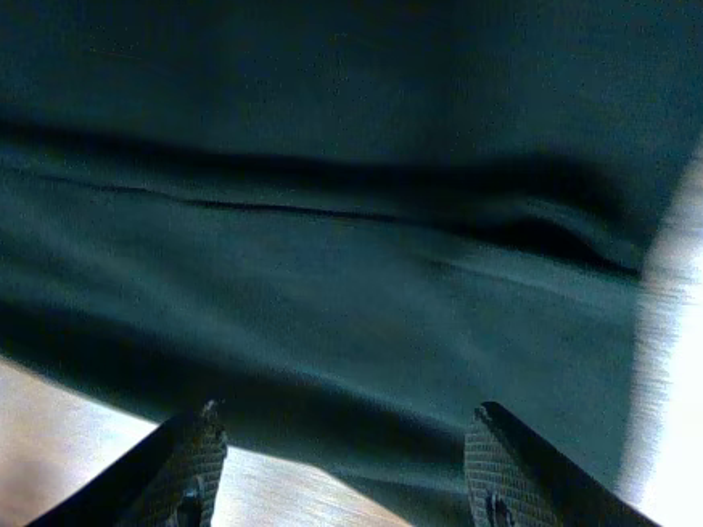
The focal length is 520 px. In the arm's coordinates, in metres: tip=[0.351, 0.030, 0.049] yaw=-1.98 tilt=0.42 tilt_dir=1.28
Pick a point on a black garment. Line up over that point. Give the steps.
Black garment: at (267, 180)
Going straight down, the gripper lands at: (425, 284)
Offset right in the picture ≈ -0.047 m
Offset up in the picture ≈ 0.022 m
Picture right, in the arm's axes = (cos(yaw), sin(yaw)) = (cos(-1.98), sin(-1.98)) = (-0.398, -0.917)
Picture up, in the arm's axes = (-sin(yaw), cos(yaw)) = (0.917, -0.398)
Move = offset right * picture right + offset up * picture up = -0.047 * (-0.398, -0.917) + 0.022 * (0.917, -0.398) = (0.039, 0.034) m
New position = tip + move = (0.351, 0.030) + (0.039, 0.034) = (0.390, 0.064) m
Length of the move = sqrt(0.039^2 + 0.034^2) = 0.052 m
Lined up before moving (within 0.02 m)? 0.052 >= 0.02, so no
